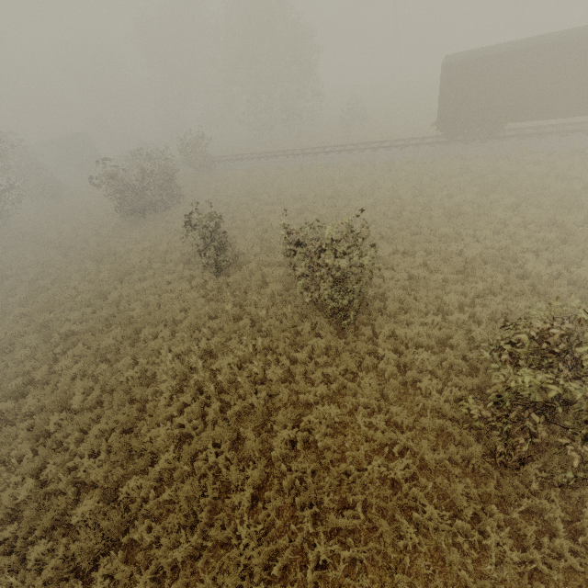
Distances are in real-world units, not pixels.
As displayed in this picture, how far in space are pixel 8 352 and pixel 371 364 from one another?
15.9 meters

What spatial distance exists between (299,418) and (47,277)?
19.0 m

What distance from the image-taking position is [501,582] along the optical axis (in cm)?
511

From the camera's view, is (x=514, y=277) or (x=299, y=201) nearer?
(x=514, y=277)

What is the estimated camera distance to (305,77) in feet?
105

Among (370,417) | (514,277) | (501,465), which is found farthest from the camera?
(514,277)

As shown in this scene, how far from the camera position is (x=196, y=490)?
700 centimetres

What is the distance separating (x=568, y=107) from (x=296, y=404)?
22.1 metres

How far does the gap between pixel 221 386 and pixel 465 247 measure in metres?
10.8

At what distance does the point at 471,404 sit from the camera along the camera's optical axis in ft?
23.0

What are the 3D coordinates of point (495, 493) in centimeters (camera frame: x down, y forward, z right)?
(410, 603, 414)

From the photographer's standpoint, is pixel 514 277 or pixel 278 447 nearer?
pixel 278 447

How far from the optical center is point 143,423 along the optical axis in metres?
8.98

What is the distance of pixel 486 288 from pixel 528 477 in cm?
593

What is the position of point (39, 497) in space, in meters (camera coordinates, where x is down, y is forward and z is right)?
(5.46, 7.89, -6.84)

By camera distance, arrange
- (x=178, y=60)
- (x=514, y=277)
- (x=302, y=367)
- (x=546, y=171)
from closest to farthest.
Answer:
1. (x=302, y=367)
2. (x=514, y=277)
3. (x=546, y=171)
4. (x=178, y=60)

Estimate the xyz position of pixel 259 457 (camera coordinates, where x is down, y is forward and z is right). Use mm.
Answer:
(4214, 7598, -890)

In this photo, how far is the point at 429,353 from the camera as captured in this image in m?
8.30

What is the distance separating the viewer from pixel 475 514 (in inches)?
231

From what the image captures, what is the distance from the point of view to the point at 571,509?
5527 millimetres

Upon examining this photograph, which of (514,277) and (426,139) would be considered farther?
(426,139)
